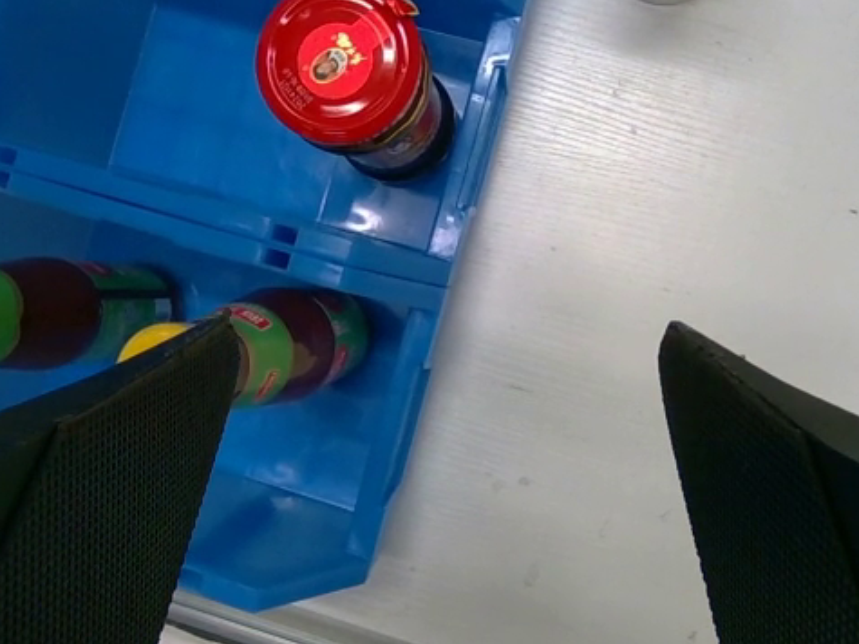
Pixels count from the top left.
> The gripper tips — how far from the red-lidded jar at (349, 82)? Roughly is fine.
about 6 inches
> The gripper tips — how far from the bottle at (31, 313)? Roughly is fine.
about 9 inches
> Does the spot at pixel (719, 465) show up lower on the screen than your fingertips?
yes
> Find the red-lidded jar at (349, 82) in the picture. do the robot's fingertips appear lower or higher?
lower
